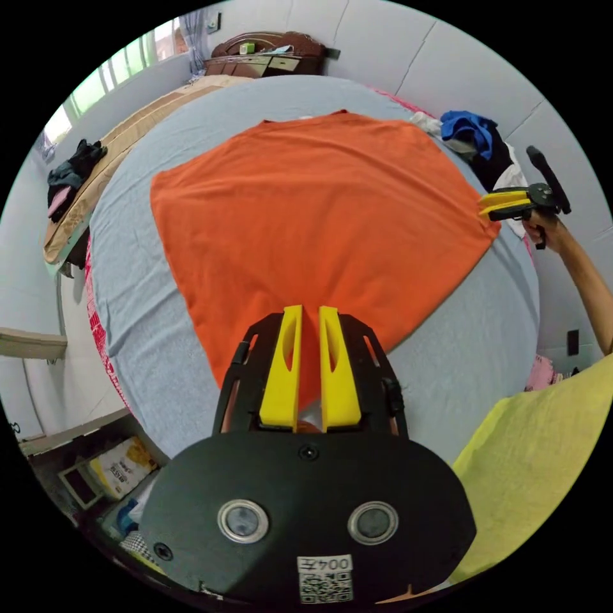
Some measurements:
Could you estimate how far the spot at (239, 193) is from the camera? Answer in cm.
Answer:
It's about 24.0 centimetres away.
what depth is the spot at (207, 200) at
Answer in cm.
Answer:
I'd say 22.6 centimetres.
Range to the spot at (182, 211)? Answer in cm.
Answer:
Roughly 21.0 centimetres.
